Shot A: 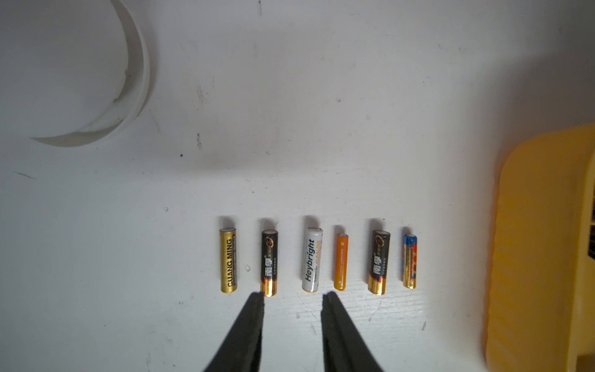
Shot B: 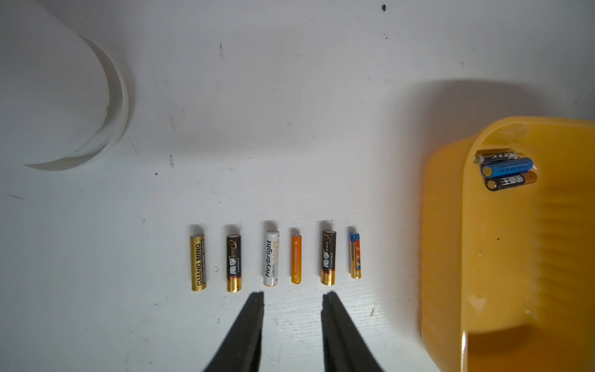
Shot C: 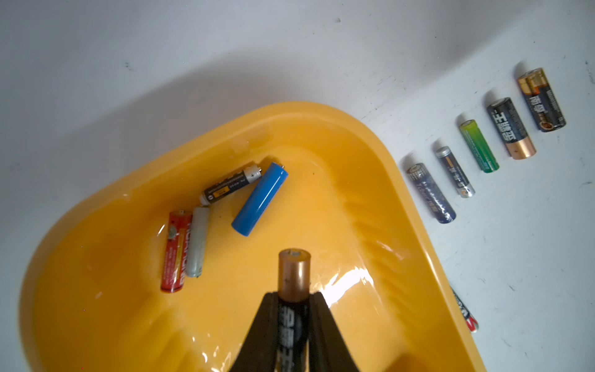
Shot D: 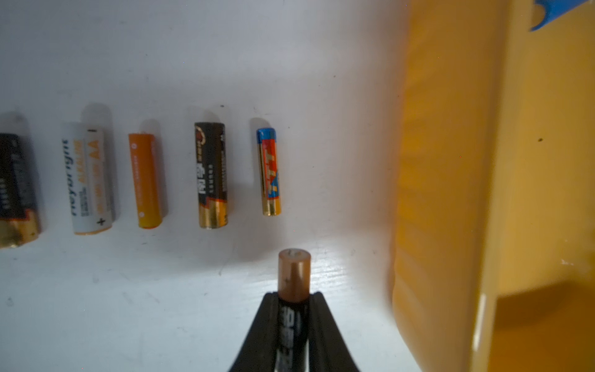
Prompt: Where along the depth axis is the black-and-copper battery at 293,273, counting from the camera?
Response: ~3.2 in

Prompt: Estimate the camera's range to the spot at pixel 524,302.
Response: ~5.5 in

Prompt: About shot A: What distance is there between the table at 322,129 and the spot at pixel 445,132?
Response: ~4.3 in

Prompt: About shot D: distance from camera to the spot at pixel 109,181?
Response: ~4.2 in

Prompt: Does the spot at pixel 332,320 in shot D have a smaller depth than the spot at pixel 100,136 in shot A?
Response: yes

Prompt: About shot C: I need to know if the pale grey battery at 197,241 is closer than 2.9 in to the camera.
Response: no

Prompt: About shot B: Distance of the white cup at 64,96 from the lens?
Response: ~5.9 in

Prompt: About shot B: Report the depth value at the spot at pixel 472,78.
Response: ~9.4 in

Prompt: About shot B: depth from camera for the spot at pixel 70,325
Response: ~7.8 in

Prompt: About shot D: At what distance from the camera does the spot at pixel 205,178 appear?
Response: ~3.9 in

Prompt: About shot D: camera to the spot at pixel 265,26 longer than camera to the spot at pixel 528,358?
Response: no

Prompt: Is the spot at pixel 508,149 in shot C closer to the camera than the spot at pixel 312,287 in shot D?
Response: no

